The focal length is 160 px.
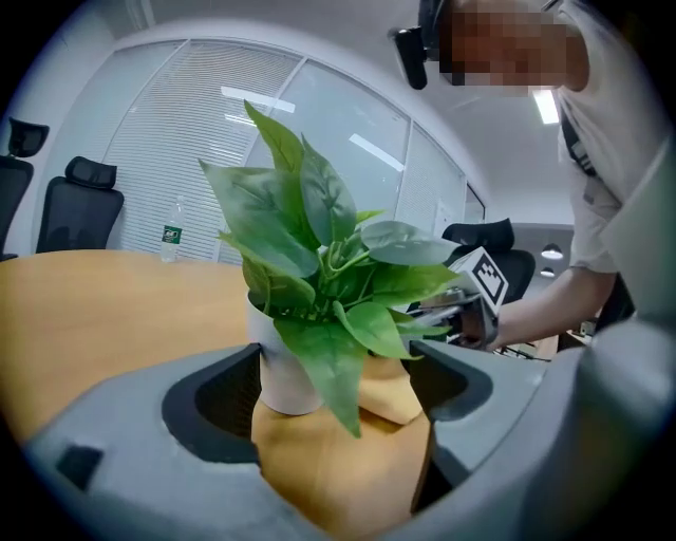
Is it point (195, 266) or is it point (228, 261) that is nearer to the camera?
point (195, 266)

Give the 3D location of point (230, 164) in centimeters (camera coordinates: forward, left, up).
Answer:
(68.7, 59.1, 57.2)

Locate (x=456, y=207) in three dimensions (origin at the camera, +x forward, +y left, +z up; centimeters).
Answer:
(157.6, -140.9, 72.0)

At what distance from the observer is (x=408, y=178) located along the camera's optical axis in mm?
1199

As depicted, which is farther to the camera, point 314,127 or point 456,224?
point 314,127

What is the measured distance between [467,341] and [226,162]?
1144 mm

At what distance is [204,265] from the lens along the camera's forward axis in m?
0.486

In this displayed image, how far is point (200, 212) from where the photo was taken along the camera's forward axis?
667mm

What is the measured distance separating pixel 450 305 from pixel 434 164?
1854 millimetres

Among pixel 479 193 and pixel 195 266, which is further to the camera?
pixel 479 193

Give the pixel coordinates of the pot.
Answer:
[281,370]

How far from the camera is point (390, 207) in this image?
3.784 ft

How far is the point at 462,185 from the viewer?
161.0cm

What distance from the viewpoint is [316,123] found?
0.836 m

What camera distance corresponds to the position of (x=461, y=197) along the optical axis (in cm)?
161.1

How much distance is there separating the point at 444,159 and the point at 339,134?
1.333 m

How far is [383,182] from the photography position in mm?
1100

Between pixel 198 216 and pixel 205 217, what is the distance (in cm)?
4.4
